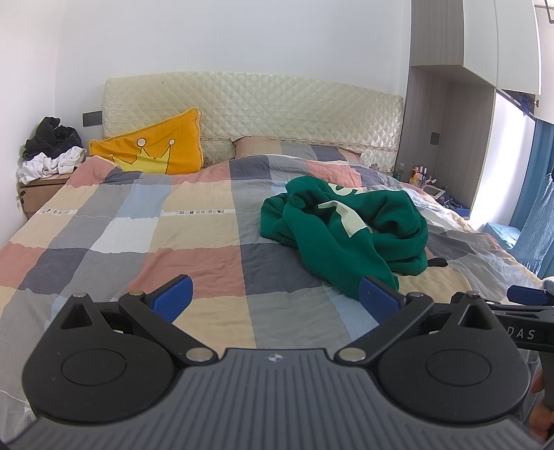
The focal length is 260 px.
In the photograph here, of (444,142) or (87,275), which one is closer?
(87,275)

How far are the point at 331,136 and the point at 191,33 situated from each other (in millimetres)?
1050

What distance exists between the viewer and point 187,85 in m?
1.247

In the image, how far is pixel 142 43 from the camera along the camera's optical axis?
1.140 m

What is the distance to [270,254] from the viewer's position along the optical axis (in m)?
0.645

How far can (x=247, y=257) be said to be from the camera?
2.082ft

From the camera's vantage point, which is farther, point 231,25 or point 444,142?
point 444,142

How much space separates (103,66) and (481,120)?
2.408 meters

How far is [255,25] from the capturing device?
1.209 metres

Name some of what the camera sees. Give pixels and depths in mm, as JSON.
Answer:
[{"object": "yellow crown pillow", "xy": [155, 148], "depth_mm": 1202}, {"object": "quilted headboard", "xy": [260, 103], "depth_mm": 1348}, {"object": "checked bedspread", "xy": [172, 242], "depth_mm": 675}, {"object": "crumpled green sweatshirt", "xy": [346, 228], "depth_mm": 535}]

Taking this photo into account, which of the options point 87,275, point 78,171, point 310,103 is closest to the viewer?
point 87,275

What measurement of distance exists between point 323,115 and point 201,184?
826 mm

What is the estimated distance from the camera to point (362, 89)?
1394mm

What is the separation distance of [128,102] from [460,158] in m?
2.136

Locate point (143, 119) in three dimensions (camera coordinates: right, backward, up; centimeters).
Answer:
(-76.3, -126.7, 55.9)

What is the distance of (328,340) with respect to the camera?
39.6 cm

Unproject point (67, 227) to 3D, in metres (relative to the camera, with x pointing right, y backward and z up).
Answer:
(-0.711, -0.668, -0.034)

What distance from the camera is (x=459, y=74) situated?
1087mm
